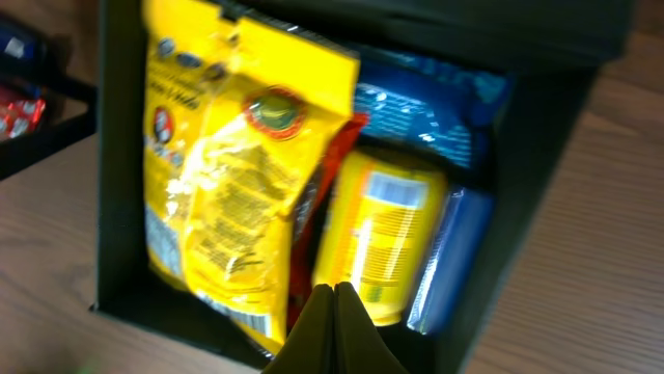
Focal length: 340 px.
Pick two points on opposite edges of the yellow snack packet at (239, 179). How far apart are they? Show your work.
True size ≈ 5.6 cm
Edges: (185, 163), (298, 197)
Size in pixels = √((298 - 185)² + (197 - 163)²) = 118 px
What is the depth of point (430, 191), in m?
0.162
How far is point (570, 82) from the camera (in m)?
0.128
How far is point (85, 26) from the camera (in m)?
0.225
